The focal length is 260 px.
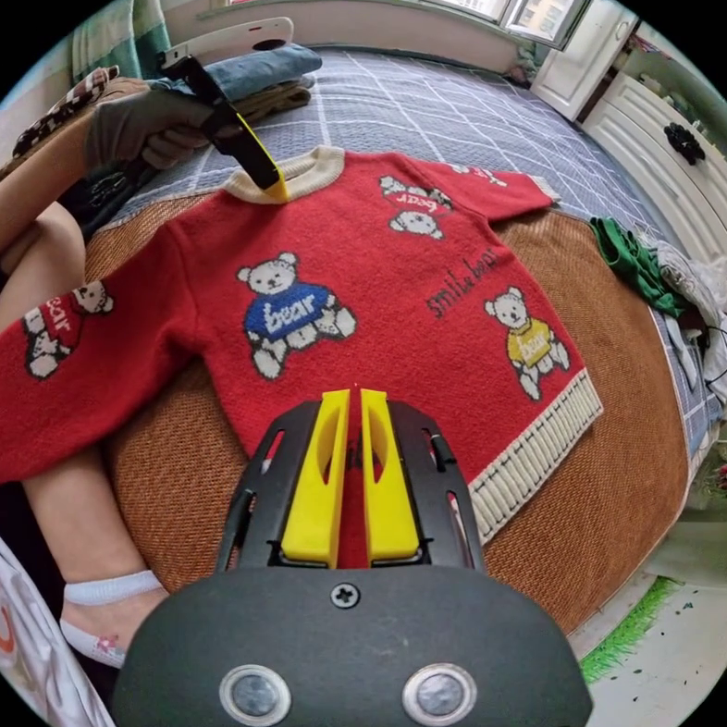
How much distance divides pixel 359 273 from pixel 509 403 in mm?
210

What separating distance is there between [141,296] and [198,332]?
0.091 meters

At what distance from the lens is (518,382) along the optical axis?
25.6cm

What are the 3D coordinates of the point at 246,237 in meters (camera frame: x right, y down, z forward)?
(-0.133, -0.148, 0.268)

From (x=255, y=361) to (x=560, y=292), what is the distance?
0.441 meters

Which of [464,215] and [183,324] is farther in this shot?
[464,215]

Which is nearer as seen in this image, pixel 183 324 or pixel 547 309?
pixel 183 324

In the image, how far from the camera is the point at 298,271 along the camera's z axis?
26.3 centimetres

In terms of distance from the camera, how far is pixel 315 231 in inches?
11.26

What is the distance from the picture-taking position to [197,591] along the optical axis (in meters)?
0.036

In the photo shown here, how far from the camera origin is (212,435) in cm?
20.2

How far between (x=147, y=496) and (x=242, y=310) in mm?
202

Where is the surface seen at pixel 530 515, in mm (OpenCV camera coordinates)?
(184, 159, 215)

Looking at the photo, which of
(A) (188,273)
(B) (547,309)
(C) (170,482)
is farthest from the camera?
(B) (547,309)

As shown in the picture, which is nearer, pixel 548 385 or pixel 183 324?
pixel 183 324

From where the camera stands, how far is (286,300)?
24.8 cm

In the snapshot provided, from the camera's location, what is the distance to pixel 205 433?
0.202 metres

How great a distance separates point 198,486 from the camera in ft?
0.604

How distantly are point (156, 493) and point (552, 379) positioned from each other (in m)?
0.443

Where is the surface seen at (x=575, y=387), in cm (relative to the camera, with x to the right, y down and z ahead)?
(27.6, 2.1, 27.1)

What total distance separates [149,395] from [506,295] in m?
0.405

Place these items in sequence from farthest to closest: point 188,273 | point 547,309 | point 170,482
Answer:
1. point 547,309
2. point 188,273
3. point 170,482

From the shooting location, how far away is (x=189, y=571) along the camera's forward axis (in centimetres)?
15.4
